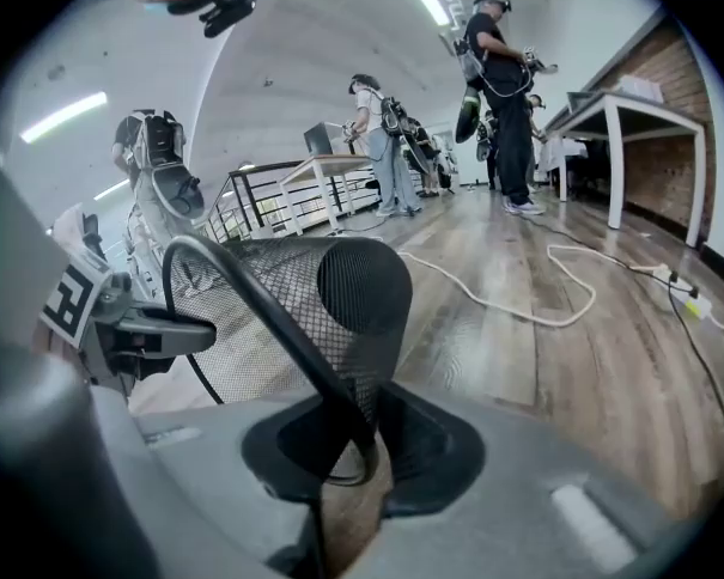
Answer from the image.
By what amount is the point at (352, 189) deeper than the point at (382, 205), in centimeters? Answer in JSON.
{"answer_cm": 136}
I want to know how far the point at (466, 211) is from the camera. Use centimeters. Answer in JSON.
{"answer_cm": 127}
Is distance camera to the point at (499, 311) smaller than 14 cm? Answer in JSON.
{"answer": false}
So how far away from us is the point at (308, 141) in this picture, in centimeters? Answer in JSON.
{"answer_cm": 182}
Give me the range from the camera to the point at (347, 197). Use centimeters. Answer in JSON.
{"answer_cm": 282}
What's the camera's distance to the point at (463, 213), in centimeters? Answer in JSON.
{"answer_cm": 118}
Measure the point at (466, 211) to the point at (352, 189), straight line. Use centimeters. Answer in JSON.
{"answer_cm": 250}
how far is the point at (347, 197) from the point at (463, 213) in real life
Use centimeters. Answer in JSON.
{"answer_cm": 214}
